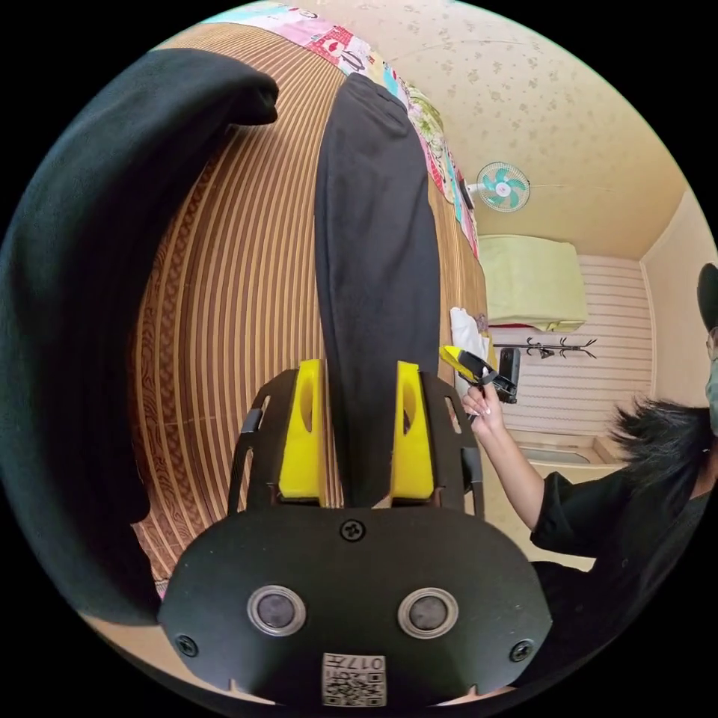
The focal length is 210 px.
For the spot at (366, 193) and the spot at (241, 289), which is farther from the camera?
I think the spot at (366, 193).
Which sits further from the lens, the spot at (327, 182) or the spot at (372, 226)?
the spot at (372, 226)
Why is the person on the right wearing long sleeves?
They aren't; the sleeves are short.
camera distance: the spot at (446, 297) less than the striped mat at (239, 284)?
no
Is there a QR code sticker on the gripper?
Yes, at the bottom.
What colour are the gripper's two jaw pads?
Yellow.
